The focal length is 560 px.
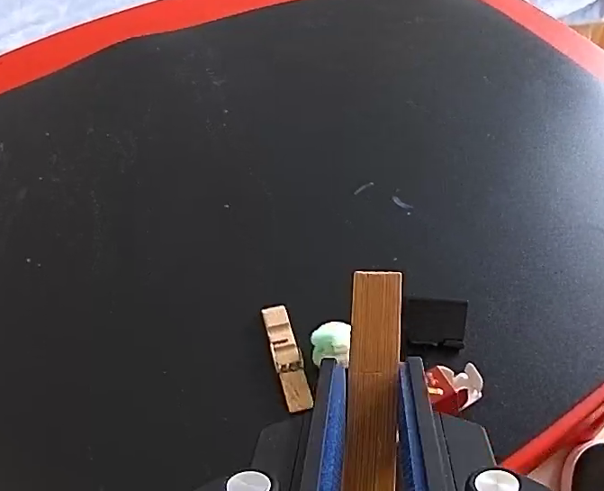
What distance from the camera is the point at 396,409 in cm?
11.7

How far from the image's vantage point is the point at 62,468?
0.757 feet

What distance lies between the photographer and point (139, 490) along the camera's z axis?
22.6 cm

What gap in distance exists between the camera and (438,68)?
433mm

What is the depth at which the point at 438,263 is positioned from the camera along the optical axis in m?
0.304

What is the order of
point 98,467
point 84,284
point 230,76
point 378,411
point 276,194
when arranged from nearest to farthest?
point 378,411
point 98,467
point 84,284
point 276,194
point 230,76

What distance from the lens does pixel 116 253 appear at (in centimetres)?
31.3

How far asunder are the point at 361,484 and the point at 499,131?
0.325 meters

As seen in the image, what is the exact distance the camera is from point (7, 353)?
0.270 meters

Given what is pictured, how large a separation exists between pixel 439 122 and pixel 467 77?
71mm

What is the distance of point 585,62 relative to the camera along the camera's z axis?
44.7 centimetres

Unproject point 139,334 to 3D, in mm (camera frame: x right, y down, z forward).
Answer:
(-86, 46, 278)

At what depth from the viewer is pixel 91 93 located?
0.418 metres

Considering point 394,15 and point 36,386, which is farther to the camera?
point 394,15

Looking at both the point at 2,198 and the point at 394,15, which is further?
the point at 394,15

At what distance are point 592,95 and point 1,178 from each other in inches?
18.70

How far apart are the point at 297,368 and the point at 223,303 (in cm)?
5.8

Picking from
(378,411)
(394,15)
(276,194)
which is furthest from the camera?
(394,15)

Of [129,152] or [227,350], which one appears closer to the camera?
[227,350]

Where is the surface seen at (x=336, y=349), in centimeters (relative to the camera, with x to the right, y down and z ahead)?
(1.5, 4.8, 25.1)

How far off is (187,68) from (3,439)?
31.5 centimetres

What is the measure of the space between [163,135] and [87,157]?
57mm

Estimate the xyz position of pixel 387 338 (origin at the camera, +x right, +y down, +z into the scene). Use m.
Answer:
(0.020, 0.022, 0.127)
